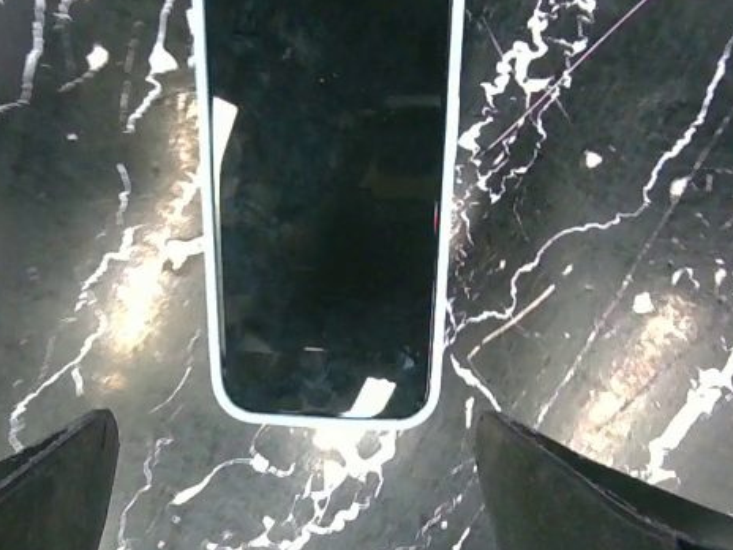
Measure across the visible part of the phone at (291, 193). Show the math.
Real span ≈ 7.5 cm
Endpoints: (202, 193), (451, 193)
Span in the image = 451 − 202 = 249 px
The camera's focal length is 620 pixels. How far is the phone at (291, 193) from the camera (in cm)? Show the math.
Depth = focal length × real span / span in the image = 620 × 7.5 / 249 = 18.7 cm
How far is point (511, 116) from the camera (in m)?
0.183
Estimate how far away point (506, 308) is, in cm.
20.1
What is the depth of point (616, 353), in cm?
20.1
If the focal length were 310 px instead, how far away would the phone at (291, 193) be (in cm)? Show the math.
Depth = focal length × real span / span in the image = 310 × 7.5 / 249 = 9.3 cm
